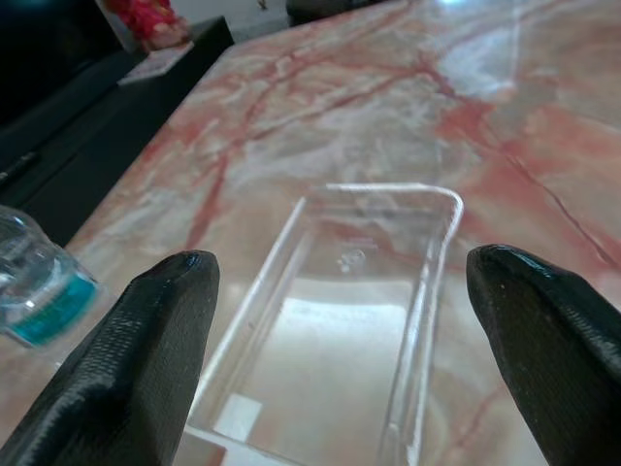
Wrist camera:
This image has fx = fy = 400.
Which is at less depth: the spot at pixel (360, 400) or the tray at (340, 319)?

spot at pixel (360, 400)

Find which of the spot at pixel (593, 117) and the bottle at (34, 286) lies farther from the camera.

spot at pixel (593, 117)

Which of the two, the spot at pixel (201, 105) or the spot at pixel (140, 341), is further from the camera?

spot at pixel (201, 105)

What's the z-distance of the spot at pixel (497, 41) from the camera in inches? Just the number.

16.5

I want to know how far the spot at pixel (301, 174) is from the camera. Use inches. Just the number.

13.4

Tell me if the spot at pixel (215, 133) is nearer to the camera than 11 inches. True or false?

false

Please estimate how far the tray at (340, 319) lies from the bottle at (34, 286). Use inches. Just the number.

6.4

